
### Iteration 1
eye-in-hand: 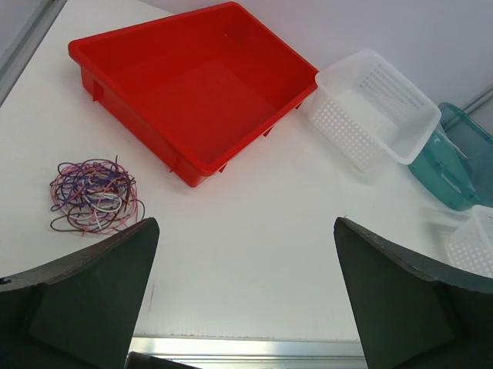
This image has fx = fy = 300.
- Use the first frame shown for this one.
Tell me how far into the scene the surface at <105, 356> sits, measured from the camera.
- 9.8 cm
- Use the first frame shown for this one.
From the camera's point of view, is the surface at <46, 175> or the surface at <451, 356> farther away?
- the surface at <46, 175>

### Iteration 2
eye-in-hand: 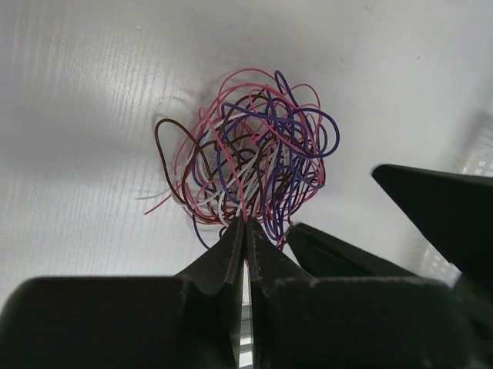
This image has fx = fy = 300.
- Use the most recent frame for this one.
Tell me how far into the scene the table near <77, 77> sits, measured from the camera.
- 16.2 cm
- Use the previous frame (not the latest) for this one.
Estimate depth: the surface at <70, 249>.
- 38.8 cm

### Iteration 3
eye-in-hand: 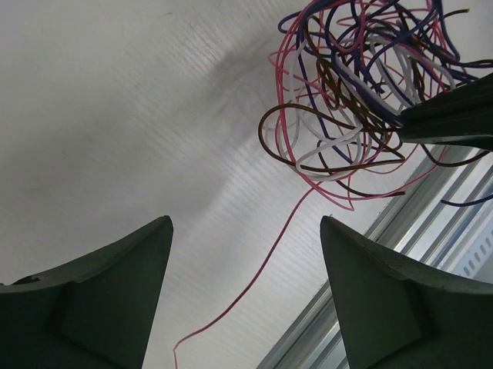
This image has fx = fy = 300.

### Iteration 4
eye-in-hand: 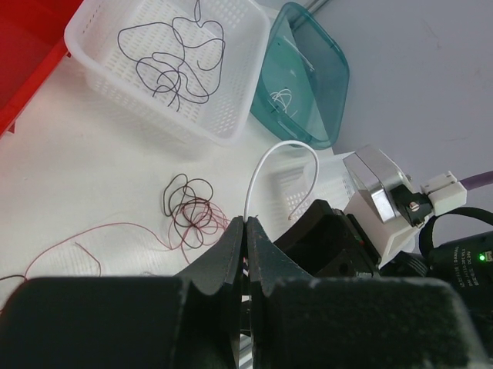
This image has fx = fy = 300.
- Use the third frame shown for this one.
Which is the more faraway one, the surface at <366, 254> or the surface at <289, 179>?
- the surface at <289, 179>

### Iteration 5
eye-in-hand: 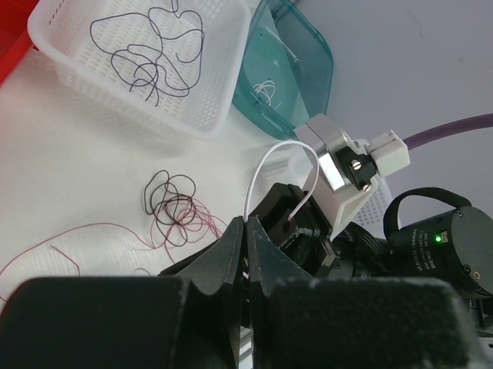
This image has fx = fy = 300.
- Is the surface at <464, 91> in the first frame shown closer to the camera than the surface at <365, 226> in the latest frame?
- no
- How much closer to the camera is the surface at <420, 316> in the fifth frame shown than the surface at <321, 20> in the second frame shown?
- 18.7 cm
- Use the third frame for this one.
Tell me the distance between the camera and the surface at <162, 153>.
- 18.8 cm
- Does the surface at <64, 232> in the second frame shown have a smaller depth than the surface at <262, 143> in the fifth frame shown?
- yes
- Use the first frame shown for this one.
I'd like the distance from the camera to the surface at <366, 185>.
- 66.4 cm
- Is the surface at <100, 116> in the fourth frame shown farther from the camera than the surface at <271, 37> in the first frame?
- no
